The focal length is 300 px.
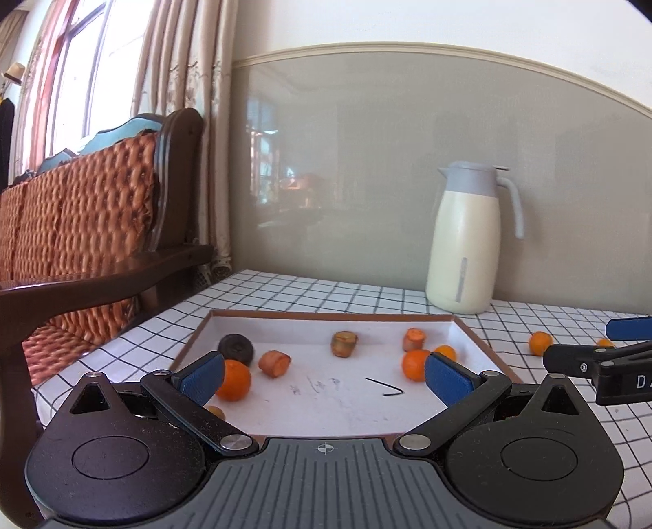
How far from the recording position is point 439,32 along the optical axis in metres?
0.50

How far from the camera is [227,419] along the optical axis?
251mm

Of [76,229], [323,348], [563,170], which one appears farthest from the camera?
[76,229]

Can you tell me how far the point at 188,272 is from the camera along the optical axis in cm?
66.0

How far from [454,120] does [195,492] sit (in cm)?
70.0

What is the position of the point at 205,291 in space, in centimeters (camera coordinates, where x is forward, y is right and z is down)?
(57.0, -23.8, 2.4)

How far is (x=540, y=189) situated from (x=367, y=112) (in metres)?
0.42

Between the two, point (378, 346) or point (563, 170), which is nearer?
point (378, 346)

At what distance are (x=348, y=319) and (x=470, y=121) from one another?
1.649 feet

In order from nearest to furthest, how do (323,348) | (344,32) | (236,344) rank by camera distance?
(236,344), (323,348), (344,32)

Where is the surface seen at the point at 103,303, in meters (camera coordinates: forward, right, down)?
(0.393, -0.355, 0.038)

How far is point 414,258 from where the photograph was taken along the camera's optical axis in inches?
25.69

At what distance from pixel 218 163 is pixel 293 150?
18.7 centimetres

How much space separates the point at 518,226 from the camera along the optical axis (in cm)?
46.4

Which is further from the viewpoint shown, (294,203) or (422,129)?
(294,203)

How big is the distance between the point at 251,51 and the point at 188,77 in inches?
7.10

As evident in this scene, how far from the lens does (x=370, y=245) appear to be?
0.67 metres

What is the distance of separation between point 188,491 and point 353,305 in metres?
0.50

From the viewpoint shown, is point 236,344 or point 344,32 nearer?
point 236,344

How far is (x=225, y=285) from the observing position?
0.61 m

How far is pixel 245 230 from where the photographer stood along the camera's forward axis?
0.75m

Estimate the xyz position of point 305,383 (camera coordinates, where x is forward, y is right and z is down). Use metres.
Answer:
(0.316, -0.022, 0.111)

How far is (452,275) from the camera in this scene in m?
0.50
